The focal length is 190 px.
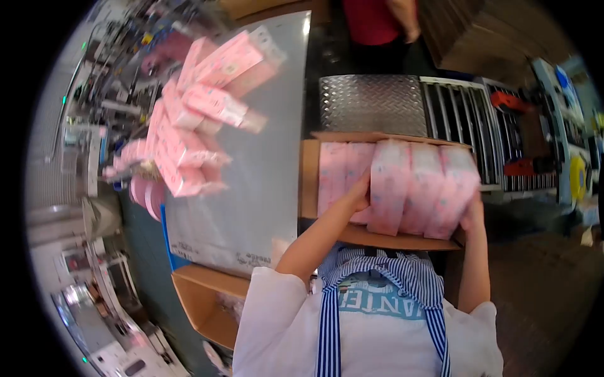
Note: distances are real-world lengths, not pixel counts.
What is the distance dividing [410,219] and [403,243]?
7.3 centimetres

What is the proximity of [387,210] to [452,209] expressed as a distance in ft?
0.564

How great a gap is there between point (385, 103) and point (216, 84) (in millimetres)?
722

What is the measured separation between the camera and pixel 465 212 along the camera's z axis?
1.246 feet

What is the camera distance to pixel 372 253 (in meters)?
0.450

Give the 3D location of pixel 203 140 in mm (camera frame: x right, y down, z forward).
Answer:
(-477, -225, 664)

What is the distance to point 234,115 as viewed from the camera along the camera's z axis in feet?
1.795

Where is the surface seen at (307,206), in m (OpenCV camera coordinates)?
(-0.041, 0.033, 0.628)

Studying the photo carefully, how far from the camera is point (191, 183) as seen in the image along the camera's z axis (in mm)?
573

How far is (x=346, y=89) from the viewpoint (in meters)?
0.805

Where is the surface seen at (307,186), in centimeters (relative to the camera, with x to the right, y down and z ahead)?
(-4.0, -2.9, 61.8)

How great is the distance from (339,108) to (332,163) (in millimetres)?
382

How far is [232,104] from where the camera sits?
19.79 inches

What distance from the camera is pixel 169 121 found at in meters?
0.524

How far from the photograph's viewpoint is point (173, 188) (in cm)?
54.0

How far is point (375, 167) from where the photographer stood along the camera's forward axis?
1.330 ft

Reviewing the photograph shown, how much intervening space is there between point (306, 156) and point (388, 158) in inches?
10.94

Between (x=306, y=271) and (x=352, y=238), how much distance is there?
0.652 ft
